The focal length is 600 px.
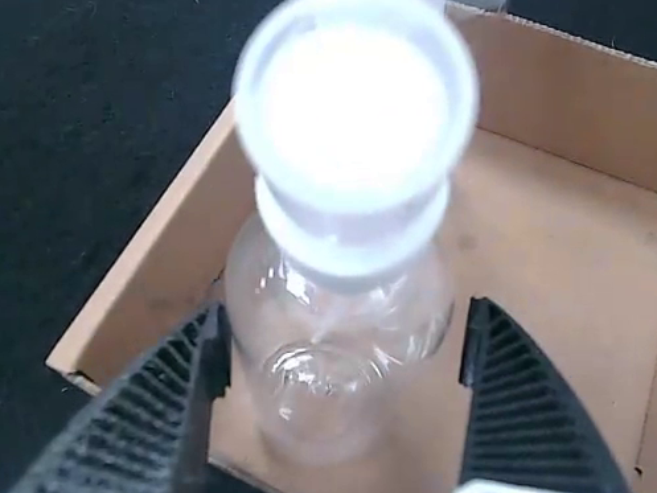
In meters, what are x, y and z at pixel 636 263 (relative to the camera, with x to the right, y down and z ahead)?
(0.102, 0.006, 0.204)

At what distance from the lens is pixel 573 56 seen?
0.19 meters

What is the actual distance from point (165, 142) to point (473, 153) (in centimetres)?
11.4

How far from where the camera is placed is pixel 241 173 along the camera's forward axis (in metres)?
0.18

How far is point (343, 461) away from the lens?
17.2cm

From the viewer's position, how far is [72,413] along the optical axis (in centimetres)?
17.6

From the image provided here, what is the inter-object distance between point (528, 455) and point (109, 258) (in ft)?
0.50

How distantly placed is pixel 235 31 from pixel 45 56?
7.7cm

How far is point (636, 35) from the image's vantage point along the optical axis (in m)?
0.25

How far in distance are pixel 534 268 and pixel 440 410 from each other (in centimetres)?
5.9

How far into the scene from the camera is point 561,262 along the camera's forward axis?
204 millimetres

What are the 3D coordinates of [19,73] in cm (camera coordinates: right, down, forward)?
(-12.3, -6.9, 23.6)

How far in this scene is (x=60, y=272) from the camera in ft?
0.64

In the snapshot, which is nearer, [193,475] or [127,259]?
[193,475]

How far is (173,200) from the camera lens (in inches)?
5.96

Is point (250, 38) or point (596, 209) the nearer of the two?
point (596, 209)

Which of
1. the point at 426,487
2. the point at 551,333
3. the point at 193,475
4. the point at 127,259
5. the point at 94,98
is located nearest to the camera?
the point at 193,475

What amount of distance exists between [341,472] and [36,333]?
10.4 centimetres

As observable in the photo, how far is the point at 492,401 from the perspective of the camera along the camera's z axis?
0.10 m

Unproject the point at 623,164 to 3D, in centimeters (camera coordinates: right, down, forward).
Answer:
(10.1, -2.8, 21.1)

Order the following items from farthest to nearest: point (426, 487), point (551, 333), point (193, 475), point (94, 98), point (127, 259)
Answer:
1. point (94, 98)
2. point (551, 333)
3. point (426, 487)
4. point (127, 259)
5. point (193, 475)

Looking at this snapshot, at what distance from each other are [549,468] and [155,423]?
60 millimetres
